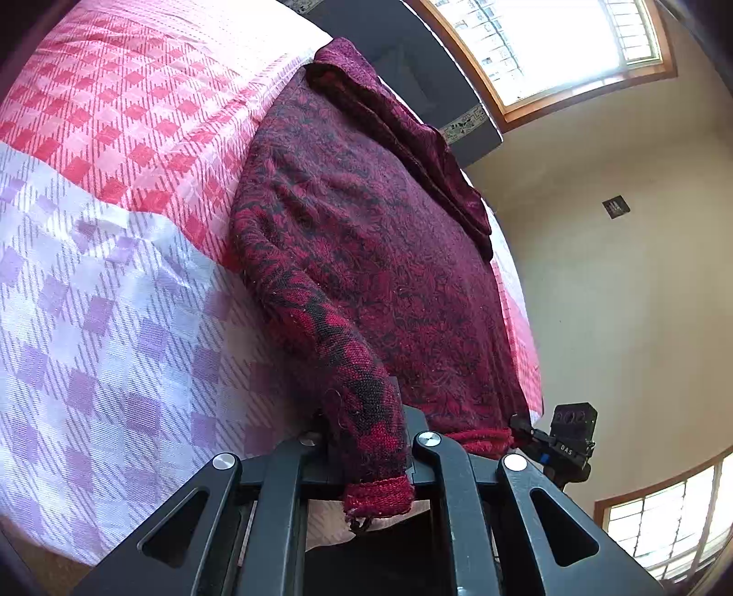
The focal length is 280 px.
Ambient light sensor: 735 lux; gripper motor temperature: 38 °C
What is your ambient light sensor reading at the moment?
It reads 735 lux.
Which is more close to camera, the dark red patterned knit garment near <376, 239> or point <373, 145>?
the dark red patterned knit garment near <376, 239>
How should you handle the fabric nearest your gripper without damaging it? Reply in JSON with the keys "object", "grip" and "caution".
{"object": "dark red and black patterned cloth", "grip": "pinch the edge gently but firmly enough that it doesn't slip", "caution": "move slowly and avoid snagging or pulling loose threads"}
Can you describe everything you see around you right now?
A dark red and black patterned cloth is spread over a surface covered with pink, white and lavender checked fabric, and my gripper is at the near end of it. Another dark gripper is at the cloth's edge on the right. Beyond are a pale wall and bright windows with wooden frames.
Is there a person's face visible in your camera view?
No, there isn't a face anywhere in the view.
